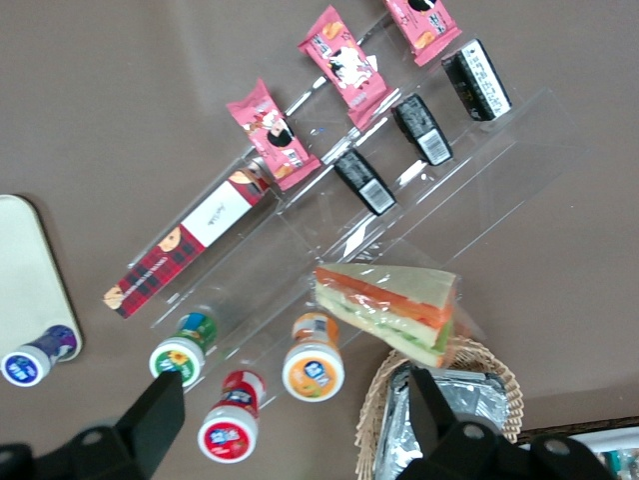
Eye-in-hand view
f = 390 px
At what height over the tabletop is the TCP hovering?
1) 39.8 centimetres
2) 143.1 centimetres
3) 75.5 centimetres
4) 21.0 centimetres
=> 1) 39.8 centimetres
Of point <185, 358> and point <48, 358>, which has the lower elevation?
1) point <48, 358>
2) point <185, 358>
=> 1) point <48, 358>
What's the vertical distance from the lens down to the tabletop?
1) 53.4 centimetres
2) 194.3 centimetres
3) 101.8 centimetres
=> 1) 53.4 centimetres
